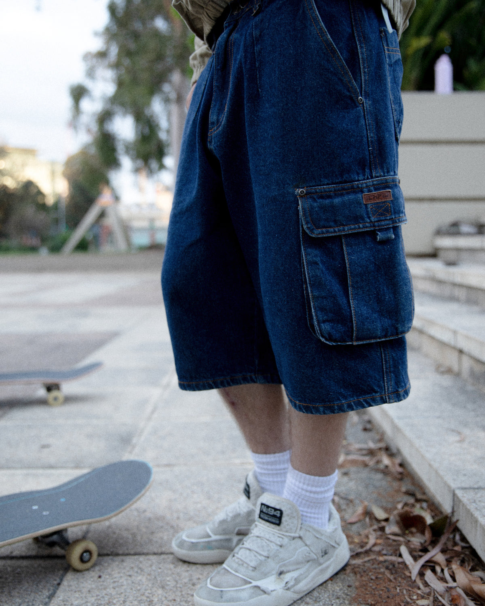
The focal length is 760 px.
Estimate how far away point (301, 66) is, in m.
1.083
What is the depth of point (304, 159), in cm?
108.6
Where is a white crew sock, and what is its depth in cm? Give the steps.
Location: (311, 495)
Endpoints: (290, 465), (328, 524)
Span in pixels = √((328 - 290)² + (524 - 465)²) = 70 px
True span ≈ 11.0 cm
Depth = focal length × true span / span in pixels = 760 × 11.0 / 70 = 119.4 cm
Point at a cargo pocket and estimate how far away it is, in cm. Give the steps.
Location: (355, 261)
Endpoints: (348, 184), (362, 341)
Span in pixels = √((362 - 348)² + (341 - 184)²) = 158 px
True span ≈ 22.5 cm
Depth = focal length × true span / span in pixels = 760 × 22.5 / 158 = 108.2 cm
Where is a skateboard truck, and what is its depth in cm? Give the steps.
Location: (72, 550)
Endpoints: (41, 534), (95, 560)
Span in pixels = √((95 - 41)² + (560 - 534)²) = 60 px
True span ≈ 10.0 cm
Depth = focal length × true span / span in pixels = 760 × 10.0 / 60 = 126.7 cm
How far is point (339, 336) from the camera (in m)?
1.074
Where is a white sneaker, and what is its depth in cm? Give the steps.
Location: (220, 530)
Endpoints: (185, 560), (261, 493)
Span in pixels = √((261 - 185)² + (560 - 493)²) = 101 px
True span ≈ 17.5 cm
Depth = focal length × true span / span in pixels = 760 × 17.5 / 101 = 131.7 cm
